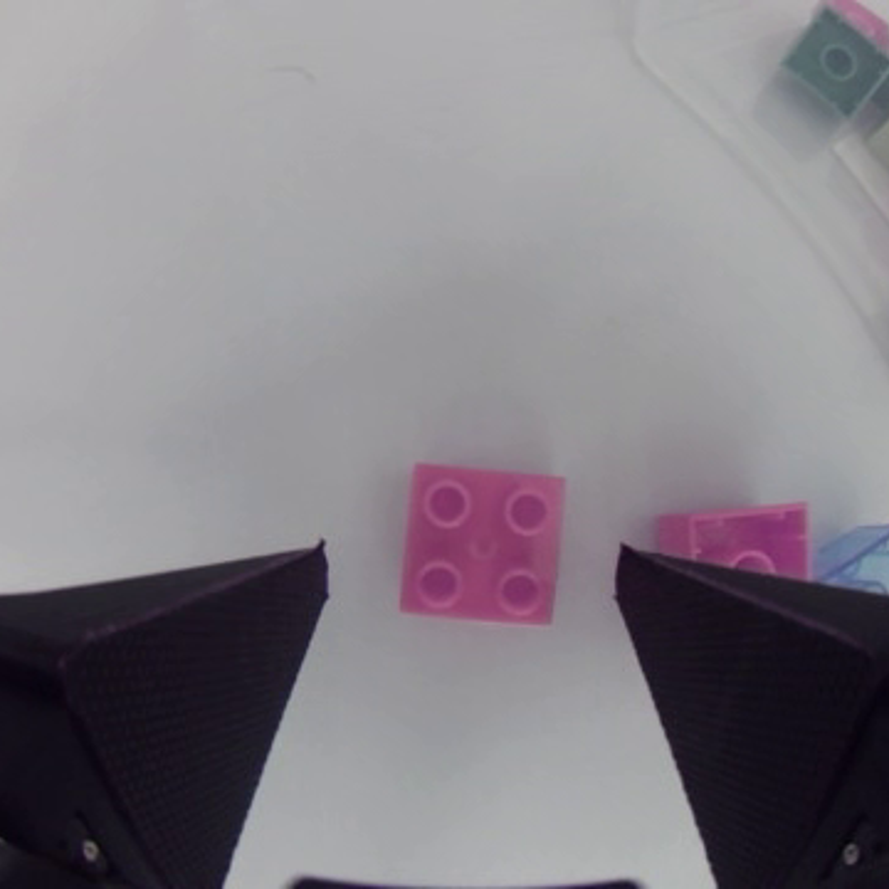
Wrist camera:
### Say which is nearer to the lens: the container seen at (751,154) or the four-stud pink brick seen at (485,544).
four-stud pink brick

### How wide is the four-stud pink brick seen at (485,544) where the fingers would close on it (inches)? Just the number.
1.2

